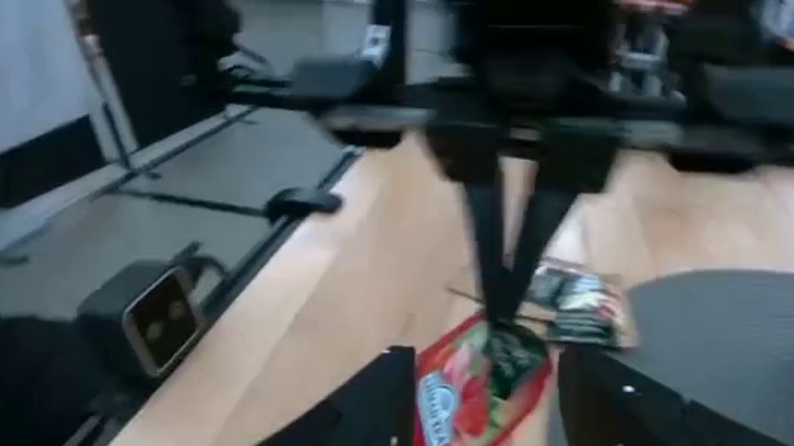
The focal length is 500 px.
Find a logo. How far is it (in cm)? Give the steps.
Location: (436, 392)
Endpoints: (431, 372), (447, 444)
Span in the image = √((447 − 431)² + (444 − 372)²) = 74 px
True span ≈ 2.7 cm
Depth = focal length × true span ÷ span in the image = 500 × 2.7 ÷ 74 = 18.2 cm
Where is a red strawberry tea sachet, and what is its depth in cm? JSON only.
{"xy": [484, 369], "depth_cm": 16.8}
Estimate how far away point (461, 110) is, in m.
0.17
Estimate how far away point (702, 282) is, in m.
0.34
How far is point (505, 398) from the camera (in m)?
0.16
